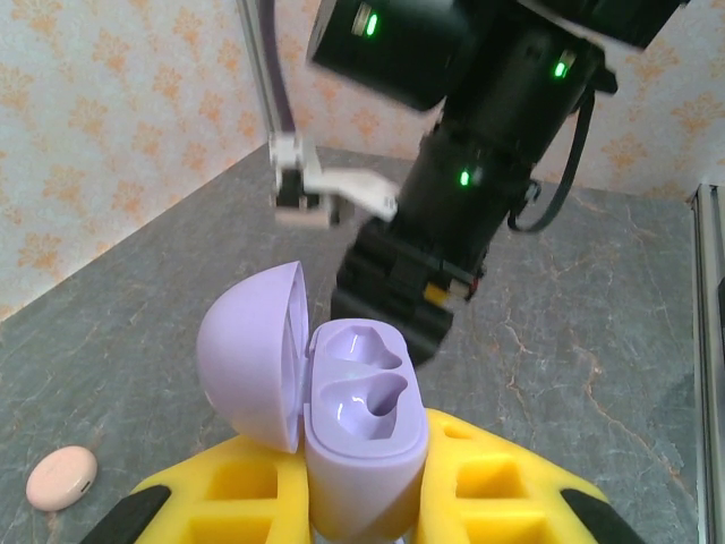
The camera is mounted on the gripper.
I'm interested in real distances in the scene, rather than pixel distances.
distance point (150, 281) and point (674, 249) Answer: 63.7 centimeters
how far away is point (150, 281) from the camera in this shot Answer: 56.3 centimeters
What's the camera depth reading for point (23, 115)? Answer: 52.6 centimeters
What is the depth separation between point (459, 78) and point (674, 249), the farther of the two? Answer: 33.2 centimeters
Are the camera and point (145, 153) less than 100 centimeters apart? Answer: yes
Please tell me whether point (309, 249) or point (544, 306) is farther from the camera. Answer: point (309, 249)
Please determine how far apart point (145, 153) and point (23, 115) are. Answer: 17.0 centimeters
